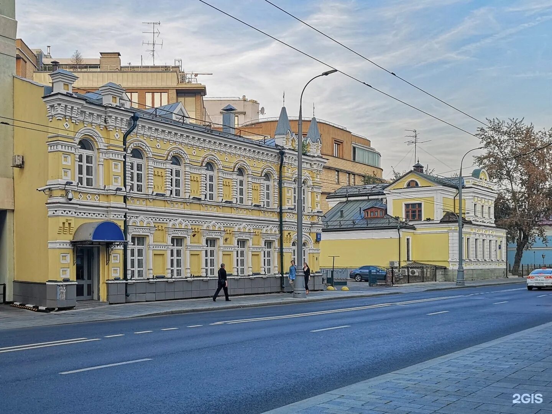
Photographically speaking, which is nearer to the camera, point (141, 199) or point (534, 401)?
point (534, 401)

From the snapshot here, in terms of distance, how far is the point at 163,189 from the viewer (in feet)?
91.9

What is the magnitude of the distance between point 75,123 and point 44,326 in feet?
28.8

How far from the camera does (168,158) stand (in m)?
28.4

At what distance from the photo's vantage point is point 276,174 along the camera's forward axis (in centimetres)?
3538

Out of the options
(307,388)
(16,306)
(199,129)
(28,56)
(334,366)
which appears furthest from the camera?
(28,56)

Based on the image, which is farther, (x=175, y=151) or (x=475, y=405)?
(x=175, y=151)

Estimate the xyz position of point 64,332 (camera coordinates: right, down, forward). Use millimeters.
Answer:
(-5439, 3234, 16172)

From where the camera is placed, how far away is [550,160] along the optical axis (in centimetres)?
6600

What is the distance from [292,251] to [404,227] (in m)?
24.1

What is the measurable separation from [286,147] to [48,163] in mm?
15398

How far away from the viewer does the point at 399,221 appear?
190 feet

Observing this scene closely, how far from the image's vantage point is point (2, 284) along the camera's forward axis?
999 inches

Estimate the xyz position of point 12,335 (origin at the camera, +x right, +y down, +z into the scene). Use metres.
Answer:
(-6.64, 3.23, 15.84)

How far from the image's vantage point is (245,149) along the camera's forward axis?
108 feet

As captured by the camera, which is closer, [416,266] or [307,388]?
[307,388]

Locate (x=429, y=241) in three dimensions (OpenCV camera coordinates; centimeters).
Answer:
(1443, 326, 5919)

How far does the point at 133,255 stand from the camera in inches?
1038

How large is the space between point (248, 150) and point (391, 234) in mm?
27414

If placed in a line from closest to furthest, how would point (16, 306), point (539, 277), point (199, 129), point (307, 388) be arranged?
point (307, 388), point (16, 306), point (199, 129), point (539, 277)

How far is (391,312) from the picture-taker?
22203 millimetres

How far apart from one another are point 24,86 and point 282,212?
15491mm

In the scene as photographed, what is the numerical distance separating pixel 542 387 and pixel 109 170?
20223mm
